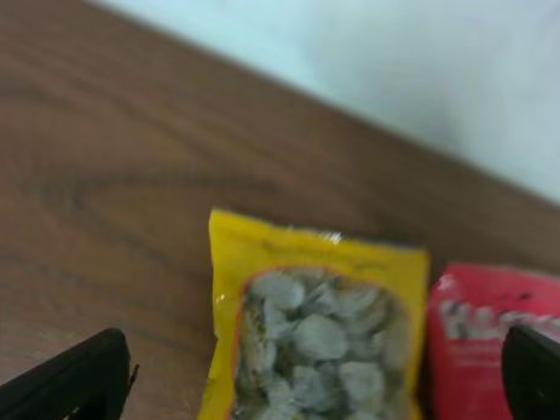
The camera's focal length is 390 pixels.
Quick one: fingertip distance to the KitKat bar at (486, 298)? Report lengths in millimeters. Roughly is fine.

143 millimeters

